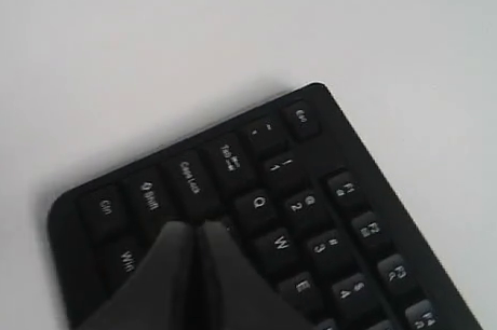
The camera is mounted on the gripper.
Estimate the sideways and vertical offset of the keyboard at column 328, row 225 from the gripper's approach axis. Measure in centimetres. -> right 5.8 cm; down 3.7 cm
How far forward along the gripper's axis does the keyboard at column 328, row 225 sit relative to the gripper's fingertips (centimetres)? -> around 9.2 cm
